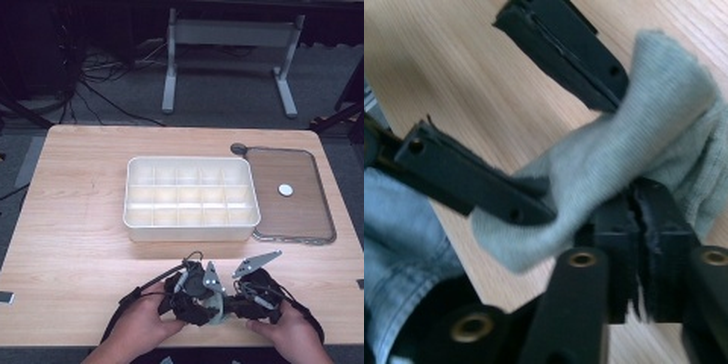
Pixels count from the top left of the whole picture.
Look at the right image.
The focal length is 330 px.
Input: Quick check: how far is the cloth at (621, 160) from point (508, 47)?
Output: Roughly 12.2 centimetres.
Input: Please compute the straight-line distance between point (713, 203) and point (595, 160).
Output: Roughly 4.9 centimetres.
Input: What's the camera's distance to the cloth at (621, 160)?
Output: Roughly 6.8 centimetres.
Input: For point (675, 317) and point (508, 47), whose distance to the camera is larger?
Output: Point (508, 47).
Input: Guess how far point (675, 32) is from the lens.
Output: Roughly 12.8 centimetres.
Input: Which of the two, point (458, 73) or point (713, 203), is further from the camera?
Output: Point (458, 73).
